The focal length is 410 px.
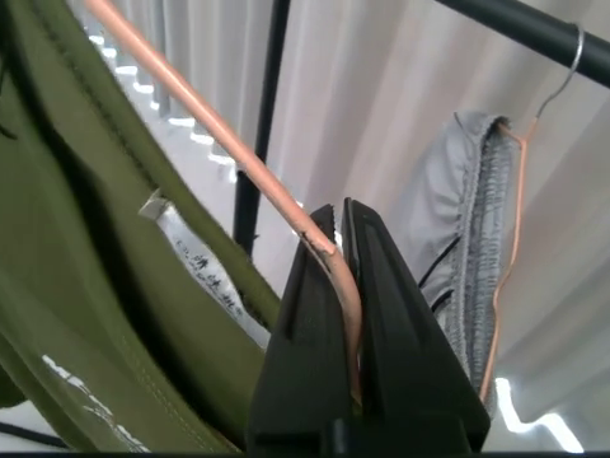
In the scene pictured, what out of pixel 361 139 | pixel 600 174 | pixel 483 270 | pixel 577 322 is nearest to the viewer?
pixel 483 270

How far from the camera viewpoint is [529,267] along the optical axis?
3.592 feet

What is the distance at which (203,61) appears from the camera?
166.7 centimetres

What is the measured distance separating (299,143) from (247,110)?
264mm

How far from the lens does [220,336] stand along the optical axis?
0.446ft

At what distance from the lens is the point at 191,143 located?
1.89 m

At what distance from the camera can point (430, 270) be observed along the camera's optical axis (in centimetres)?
43.4

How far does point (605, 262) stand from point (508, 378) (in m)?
0.56

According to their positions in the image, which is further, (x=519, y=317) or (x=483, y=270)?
(x=519, y=317)

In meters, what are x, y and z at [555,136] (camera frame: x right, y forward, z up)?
(0.550, 0.897, 0.202)

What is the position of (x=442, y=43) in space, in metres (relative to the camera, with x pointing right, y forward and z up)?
(0.332, 0.987, 0.445)

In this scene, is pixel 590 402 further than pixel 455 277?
Yes

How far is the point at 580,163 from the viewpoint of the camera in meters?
0.88

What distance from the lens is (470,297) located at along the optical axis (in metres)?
0.36

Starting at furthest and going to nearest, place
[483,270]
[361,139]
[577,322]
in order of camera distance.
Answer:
[361,139] > [577,322] > [483,270]

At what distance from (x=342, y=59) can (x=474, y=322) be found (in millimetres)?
1003

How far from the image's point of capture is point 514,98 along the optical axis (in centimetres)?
92.5

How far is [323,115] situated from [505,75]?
1.944 feet

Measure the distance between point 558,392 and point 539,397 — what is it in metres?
0.08

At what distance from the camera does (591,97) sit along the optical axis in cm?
81.0

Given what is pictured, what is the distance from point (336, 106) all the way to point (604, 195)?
29.28 inches

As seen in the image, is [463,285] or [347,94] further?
[347,94]

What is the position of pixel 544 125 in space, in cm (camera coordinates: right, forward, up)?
(52.8, 90.3, 22.9)
